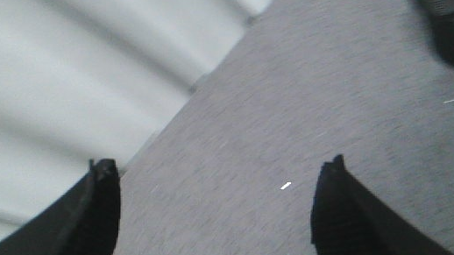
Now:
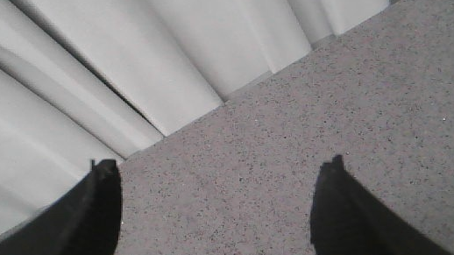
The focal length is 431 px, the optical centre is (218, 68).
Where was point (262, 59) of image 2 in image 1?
[137, 121]
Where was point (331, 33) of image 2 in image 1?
[200, 71]
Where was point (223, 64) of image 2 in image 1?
[99, 140]
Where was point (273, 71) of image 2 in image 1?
[154, 129]
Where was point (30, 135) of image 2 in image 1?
out of view
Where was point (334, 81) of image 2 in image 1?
[214, 122]
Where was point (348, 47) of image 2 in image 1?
[219, 81]
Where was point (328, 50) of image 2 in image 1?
[201, 89]
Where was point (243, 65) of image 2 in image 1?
[120, 134]
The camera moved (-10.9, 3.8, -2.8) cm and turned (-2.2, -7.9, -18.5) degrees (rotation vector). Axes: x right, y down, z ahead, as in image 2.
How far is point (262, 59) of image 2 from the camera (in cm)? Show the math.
Same point in image 1: (137, 121)
Lens distortion: small
Without the rotation = (137, 121) rotated by (2.2, 7.9, 18.5) degrees = (187, 85)
Disparity in x = 187 - 262 = -75 px
Pixels from centre = 187 - 218 = -31 px
Depth = (focal length · move right - pixels from centre · move ahead) / disparity = (431 · (-10.9) - (-31) · (-2.8)) / (-75) = (-4697.9 - 86.8) / (-75) = -4784.7 / (-75) = 63.8 cm
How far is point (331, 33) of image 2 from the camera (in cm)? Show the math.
Same point in image 1: (200, 71)
Lens distortion: small
Without the rotation = (200, 71) rotated by (2.2, 7.9, 18.5) degrees = (261, 58)
Disparity in x = 261 - 331 = -70 px
Pixels from centre = 261 - 218 = 43 px
Depth = (focal length · move right - pixels from centre · move ahead) / disparity = (431 · (-10.9) - 43 · (-2.8)) / (-70) = (-4697.9 - (-120.4)) / (-70) = -4577.5 / (-70) = 65.4 cm
